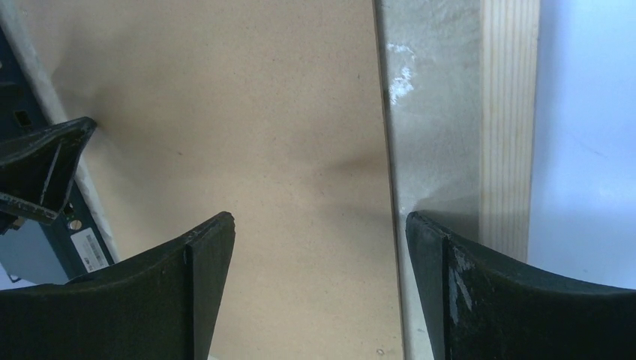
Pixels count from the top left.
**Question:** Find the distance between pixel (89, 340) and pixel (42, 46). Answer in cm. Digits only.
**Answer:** 32.0

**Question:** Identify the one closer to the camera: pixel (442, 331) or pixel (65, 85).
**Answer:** pixel (442, 331)

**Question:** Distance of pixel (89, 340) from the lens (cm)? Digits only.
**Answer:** 5.9

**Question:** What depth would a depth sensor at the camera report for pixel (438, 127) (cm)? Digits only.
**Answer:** 13.0

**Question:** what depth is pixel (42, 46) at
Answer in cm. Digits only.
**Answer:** 27.0

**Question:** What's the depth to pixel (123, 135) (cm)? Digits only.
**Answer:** 25.3

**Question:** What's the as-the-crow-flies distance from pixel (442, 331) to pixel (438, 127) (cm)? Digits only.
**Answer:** 7.5

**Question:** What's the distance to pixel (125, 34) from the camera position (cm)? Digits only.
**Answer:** 20.7

